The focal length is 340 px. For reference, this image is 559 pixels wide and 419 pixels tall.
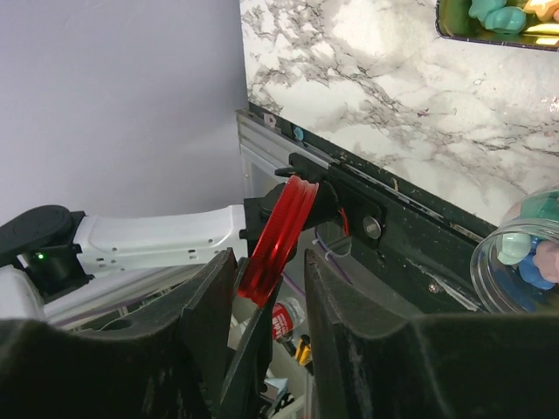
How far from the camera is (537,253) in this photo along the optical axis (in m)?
0.185

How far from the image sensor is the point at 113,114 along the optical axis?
1.809 ft

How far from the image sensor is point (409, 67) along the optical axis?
319 mm

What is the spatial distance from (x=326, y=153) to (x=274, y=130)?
143mm

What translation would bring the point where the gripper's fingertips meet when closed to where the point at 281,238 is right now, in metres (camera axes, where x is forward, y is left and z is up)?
(0.005, -0.006, 0.008)

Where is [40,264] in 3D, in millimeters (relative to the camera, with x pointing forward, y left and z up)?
(373, 266, -57)

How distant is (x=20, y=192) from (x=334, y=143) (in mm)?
490

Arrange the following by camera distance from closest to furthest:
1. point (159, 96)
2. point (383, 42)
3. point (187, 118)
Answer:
1. point (383, 42)
2. point (159, 96)
3. point (187, 118)

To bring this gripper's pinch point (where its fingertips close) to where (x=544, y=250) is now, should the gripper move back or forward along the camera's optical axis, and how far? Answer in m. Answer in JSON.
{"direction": "forward", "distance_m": 0.032}

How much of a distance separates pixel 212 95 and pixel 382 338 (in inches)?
25.38

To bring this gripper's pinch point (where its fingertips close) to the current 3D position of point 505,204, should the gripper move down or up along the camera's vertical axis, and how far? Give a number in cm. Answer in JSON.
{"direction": "up", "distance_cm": 2.6}

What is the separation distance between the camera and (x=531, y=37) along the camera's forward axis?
20.9 centimetres

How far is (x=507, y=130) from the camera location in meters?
0.266

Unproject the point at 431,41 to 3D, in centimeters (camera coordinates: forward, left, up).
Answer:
(29.1, -12.9, 14.7)

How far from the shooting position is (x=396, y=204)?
1.303 ft

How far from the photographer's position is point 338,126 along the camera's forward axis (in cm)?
43.4

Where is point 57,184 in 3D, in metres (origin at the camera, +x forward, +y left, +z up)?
(0.555, 0.369, 0.045)

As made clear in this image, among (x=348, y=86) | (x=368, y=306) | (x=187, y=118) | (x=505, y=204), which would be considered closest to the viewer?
(x=368, y=306)

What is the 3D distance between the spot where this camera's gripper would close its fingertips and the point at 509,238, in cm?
13.4

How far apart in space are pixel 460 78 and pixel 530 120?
0.065 meters

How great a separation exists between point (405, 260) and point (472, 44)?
9.42 inches

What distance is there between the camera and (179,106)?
0.603 m

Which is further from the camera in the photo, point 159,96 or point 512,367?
point 159,96

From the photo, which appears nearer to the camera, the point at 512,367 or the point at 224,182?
the point at 512,367

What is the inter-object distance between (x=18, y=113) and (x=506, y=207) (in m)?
0.614

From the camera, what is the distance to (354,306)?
0.085 metres

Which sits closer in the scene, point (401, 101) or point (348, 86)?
point (401, 101)
